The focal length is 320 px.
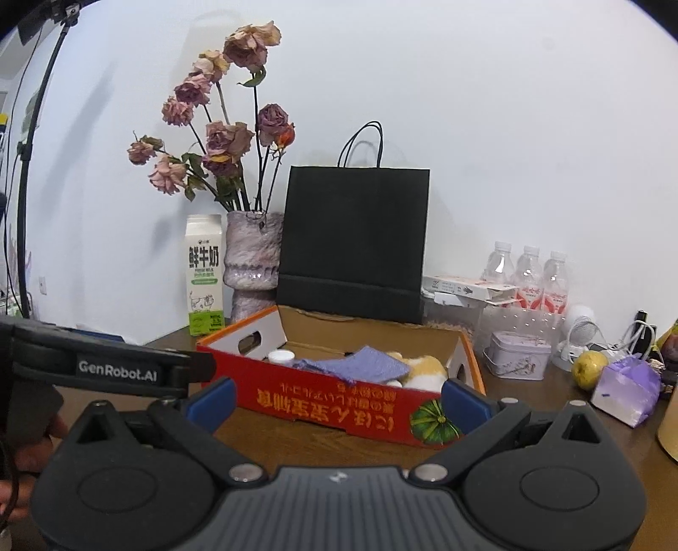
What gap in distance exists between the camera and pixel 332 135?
584 millimetres

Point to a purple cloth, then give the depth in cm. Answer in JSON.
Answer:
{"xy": [360, 365], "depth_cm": 39.6}

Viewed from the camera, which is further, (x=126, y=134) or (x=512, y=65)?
(x=126, y=134)

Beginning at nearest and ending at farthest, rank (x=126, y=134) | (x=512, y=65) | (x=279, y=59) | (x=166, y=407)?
(x=166, y=407) → (x=512, y=65) → (x=279, y=59) → (x=126, y=134)

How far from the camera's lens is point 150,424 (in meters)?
0.074

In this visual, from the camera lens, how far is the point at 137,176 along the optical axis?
2.374 ft

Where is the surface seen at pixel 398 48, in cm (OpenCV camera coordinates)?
(12.6, -55.3, 50.2)

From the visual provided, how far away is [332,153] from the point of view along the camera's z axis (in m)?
0.593

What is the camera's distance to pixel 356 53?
20.69 inches

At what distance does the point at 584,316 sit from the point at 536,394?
8.22 inches

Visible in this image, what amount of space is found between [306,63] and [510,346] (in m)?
0.715

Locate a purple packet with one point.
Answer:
(627, 390)

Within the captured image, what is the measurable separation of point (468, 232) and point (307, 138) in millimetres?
382

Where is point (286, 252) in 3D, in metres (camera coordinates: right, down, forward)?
(-0.094, -0.093, 0.544)

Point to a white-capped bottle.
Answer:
(282, 357)

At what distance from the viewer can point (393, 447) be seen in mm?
295

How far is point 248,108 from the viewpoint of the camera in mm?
611

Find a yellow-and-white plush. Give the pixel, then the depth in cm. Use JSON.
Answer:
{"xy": [424, 371], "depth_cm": 36.2}

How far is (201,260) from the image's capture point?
53.8 centimetres

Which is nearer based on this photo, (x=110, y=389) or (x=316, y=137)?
(x=110, y=389)

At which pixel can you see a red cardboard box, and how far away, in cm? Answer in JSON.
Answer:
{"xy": [339, 403], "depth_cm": 30.6}

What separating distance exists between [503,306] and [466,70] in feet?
1.623

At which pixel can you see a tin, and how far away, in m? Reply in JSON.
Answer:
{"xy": [519, 354], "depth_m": 0.452}
